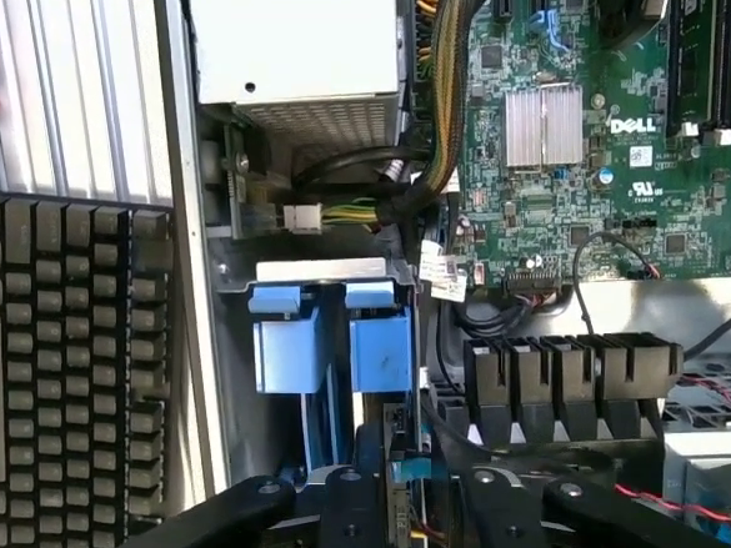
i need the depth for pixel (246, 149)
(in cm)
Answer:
18.9 centimeters.
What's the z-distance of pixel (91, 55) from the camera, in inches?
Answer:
12.8 inches.
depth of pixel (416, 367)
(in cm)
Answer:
17.4 centimeters.
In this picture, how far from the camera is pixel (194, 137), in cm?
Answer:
15.7 centimeters.
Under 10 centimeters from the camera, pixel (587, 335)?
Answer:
No.
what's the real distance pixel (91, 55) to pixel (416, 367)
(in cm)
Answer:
30.5 centimeters.
